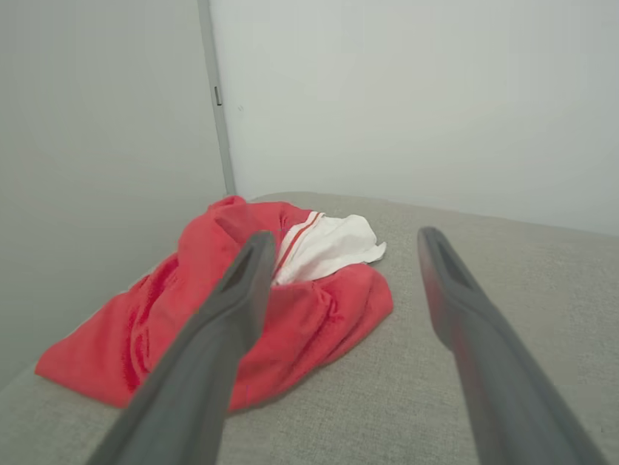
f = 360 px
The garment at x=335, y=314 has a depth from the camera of 27.4 centimeters.
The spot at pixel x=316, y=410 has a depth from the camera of 23.6 centimeters.
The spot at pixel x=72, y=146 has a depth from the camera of 48.9 centimeters.
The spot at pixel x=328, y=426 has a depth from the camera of 22.6 centimeters.
